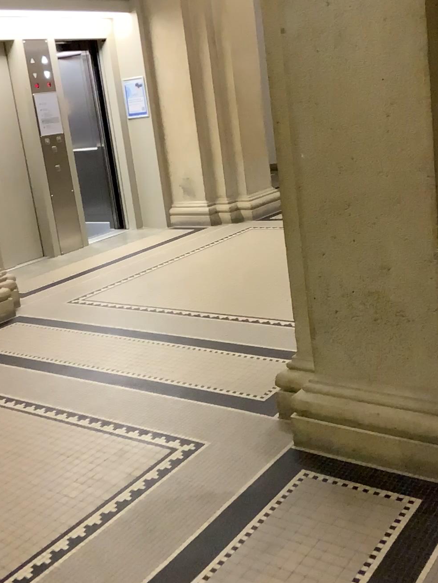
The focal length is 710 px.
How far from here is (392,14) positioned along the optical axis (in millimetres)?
2266

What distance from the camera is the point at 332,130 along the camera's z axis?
2.52m

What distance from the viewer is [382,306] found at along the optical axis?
2606 millimetres

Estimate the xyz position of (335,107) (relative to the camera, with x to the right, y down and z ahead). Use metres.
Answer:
(0.42, -0.66, 2.49)

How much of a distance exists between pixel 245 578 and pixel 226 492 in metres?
0.50

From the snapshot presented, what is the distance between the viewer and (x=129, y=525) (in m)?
2.51

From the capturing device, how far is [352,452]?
9.05 ft

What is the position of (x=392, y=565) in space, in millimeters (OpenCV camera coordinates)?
(511, 808, 2162)

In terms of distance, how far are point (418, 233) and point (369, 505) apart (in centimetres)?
95

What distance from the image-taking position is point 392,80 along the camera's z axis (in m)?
2.33

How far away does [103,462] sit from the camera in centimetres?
298

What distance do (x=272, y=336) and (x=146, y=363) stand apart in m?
0.78

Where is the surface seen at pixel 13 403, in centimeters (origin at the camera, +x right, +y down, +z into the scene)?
(-108, 58, 371)

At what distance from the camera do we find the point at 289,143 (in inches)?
104

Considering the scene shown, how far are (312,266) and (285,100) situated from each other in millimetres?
648

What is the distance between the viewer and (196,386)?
143 inches
